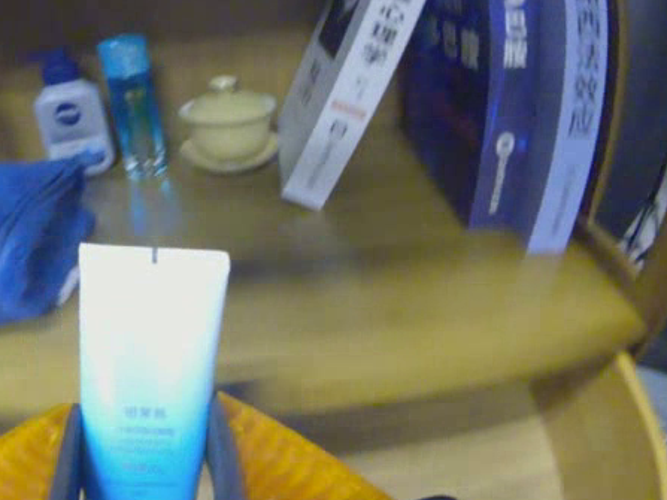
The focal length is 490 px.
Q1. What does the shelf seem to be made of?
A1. The shelf seems to be made of wood.

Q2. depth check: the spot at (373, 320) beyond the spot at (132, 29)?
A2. No.

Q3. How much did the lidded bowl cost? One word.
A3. Unknown

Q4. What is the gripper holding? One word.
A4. Tube

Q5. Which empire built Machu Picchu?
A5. Machu Picchu was built by the Inca Empire.

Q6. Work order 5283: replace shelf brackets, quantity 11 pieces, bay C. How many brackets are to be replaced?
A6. The work order calls for 11 pieces.

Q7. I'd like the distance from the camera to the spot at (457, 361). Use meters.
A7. Around 0.257 metres.

